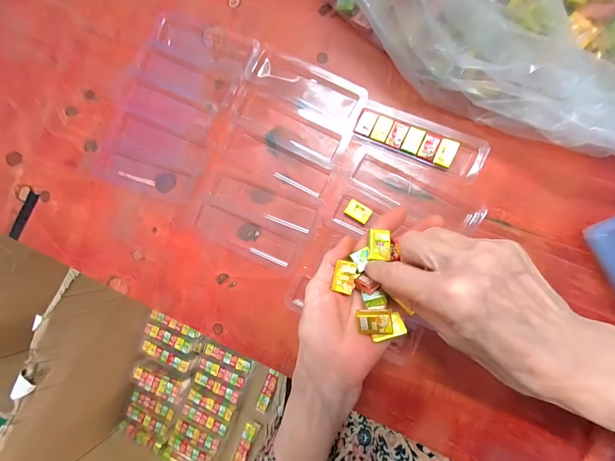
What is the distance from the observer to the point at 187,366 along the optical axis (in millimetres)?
626

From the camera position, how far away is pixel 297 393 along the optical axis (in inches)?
8.64

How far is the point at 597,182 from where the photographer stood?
0.253 m

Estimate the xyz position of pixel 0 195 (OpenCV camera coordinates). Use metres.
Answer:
(-0.412, -0.047, 0.363)

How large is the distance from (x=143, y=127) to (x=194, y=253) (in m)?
0.173

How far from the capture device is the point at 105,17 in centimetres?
36.0

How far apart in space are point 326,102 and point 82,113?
322 mm

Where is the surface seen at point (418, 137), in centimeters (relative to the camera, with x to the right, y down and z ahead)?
(11.3, -9.4, 27.5)

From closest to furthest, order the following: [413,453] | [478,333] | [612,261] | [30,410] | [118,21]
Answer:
[478,333] < [612,261] < [413,453] < [118,21] < [30,410]

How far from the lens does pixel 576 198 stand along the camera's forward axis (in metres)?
0.256

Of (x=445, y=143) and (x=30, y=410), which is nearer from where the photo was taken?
(x=445, y=143)

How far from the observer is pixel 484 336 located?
0.140 meters

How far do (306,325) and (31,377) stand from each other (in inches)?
21.29

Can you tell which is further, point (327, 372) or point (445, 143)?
point (445, 143)

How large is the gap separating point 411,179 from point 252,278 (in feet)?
0.662

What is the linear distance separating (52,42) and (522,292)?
0.580m

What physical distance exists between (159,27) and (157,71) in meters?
0.058

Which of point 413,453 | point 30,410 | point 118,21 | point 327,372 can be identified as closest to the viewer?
point 327,372

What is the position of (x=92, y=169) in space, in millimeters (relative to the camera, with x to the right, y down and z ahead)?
(-275, -77, 345)

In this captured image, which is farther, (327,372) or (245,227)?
(245,227)

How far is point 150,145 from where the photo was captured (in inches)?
13.05

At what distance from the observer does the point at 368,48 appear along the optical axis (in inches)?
11.50

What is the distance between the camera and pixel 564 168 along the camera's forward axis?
25.9cm
